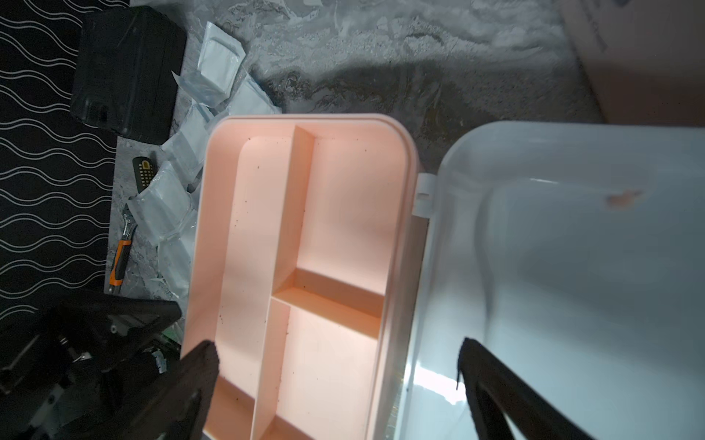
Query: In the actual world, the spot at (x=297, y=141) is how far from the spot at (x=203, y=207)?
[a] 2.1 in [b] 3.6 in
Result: [b] 3.6 in
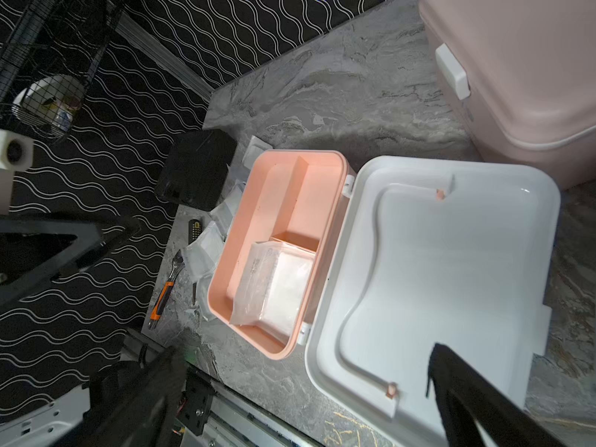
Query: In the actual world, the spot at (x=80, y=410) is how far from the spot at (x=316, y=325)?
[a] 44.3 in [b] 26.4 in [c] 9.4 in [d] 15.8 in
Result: [d] 15.8 in
